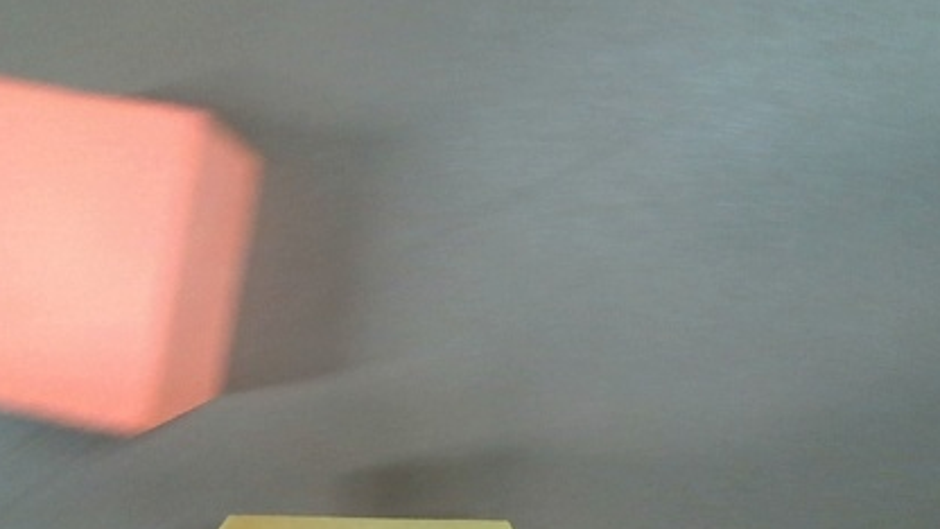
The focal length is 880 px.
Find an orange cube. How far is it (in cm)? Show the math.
Position in the image: (37, 245)
Edge pixels: (18, 411), (73, 90)
Apparent size = sqrt((73 - 18)^2 + (411 - 90)^2) = 326 px
Real size: about 6.1 cm
Depth = focal length * real size / apparent size = 880 * 6.1 / 326 = 16.5 cm
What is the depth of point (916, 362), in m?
0.225
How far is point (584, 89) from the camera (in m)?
0.220
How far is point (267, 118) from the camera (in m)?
0.222
